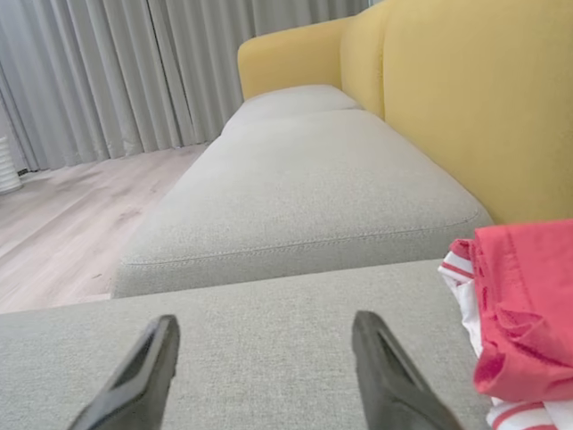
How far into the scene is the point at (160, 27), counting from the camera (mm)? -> 3488 millimetres
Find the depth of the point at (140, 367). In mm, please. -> 86 millimetres
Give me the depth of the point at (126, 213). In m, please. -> 2.098 metres
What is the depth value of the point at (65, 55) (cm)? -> 353.6 centimetres
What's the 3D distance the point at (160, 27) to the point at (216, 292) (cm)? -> 351.8 centimetres
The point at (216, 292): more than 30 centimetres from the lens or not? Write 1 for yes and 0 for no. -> 1
